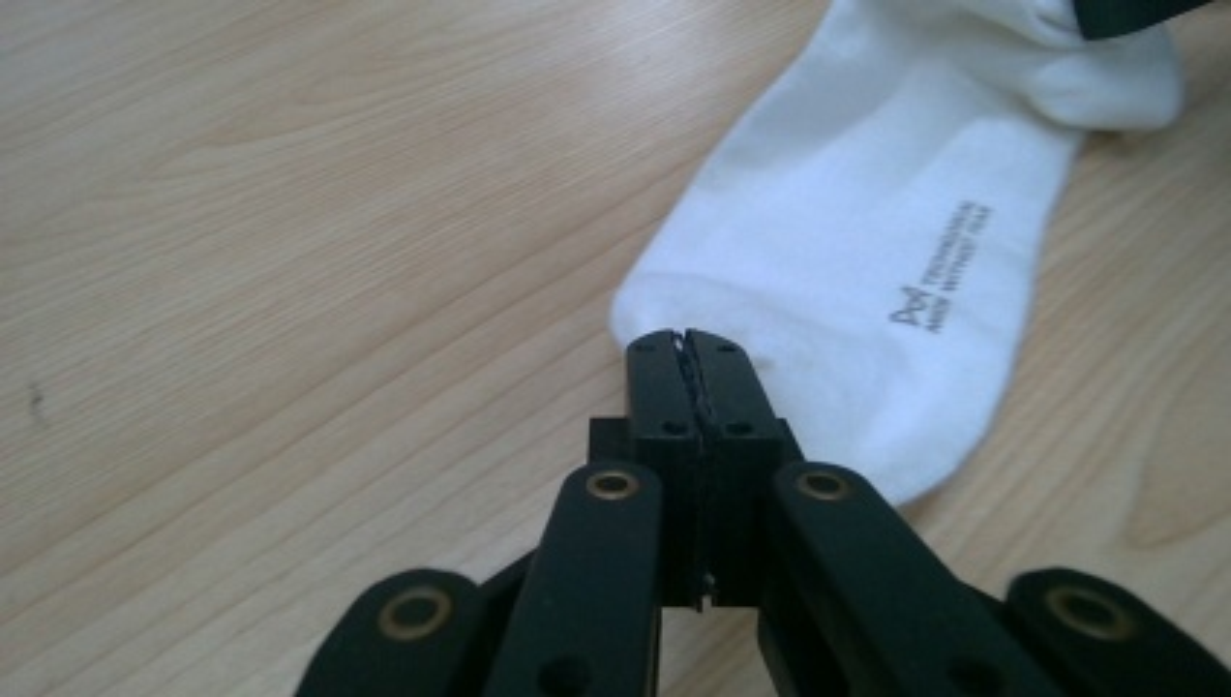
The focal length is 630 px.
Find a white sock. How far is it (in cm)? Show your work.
Pixel: (843, 251)
Opposite edges: (758, 103), (1032, 273)
Size in pixels = sqrt((1032 - 758)^2 + (273 - 103)^2) = 322 px
Physical size: about 7.6 cm
Depth = focal length * physical size / size in pixels = 630 * 7.6 / 322 = 14.9 cm
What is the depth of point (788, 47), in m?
0.194
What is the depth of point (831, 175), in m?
0.157
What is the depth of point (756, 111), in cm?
16.2
